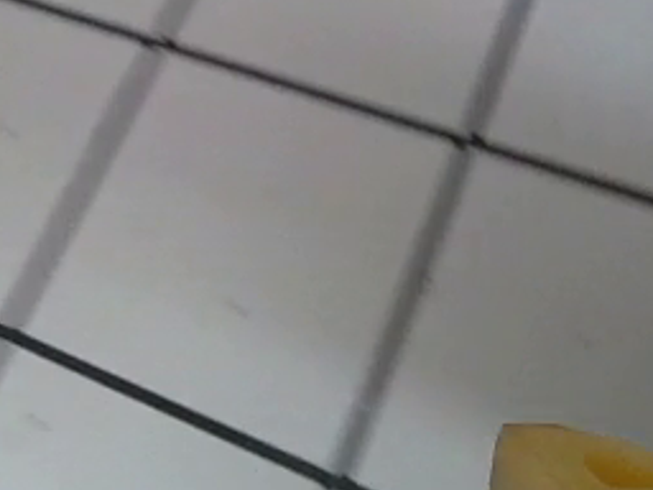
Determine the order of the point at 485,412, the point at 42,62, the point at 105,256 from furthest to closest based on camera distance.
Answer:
1. the point at 42,62
2. the point at 105,256
3. the point at 485,412

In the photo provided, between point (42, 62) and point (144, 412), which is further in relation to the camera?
point (42, 62)

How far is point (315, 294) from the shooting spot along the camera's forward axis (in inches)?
11.00

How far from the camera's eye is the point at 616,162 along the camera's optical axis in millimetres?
287

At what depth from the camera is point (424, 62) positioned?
0.987ft

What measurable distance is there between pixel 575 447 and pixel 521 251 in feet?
0.64

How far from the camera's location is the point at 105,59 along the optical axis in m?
0.31

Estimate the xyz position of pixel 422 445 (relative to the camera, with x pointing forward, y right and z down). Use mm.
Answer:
(264, 23, 49)

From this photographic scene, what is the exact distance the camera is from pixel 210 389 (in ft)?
0.89

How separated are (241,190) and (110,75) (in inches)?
2.30

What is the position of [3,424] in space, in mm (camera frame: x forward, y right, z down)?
(272, -88, 49)

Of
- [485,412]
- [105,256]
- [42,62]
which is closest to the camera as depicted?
[485,412]

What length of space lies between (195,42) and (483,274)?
0.368 feet

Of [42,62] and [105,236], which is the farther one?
[42,62]

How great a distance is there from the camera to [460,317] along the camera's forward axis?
10.81 inches

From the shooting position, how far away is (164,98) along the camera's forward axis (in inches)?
11.92

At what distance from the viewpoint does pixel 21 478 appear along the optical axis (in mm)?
267

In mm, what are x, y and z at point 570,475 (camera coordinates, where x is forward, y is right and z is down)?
(84, 18, 17)

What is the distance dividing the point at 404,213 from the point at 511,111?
0.04 m

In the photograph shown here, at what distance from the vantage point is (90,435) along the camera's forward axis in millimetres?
270

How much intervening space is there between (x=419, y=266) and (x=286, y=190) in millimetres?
43

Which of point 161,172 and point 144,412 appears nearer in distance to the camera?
point 144,412

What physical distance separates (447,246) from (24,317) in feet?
0.39
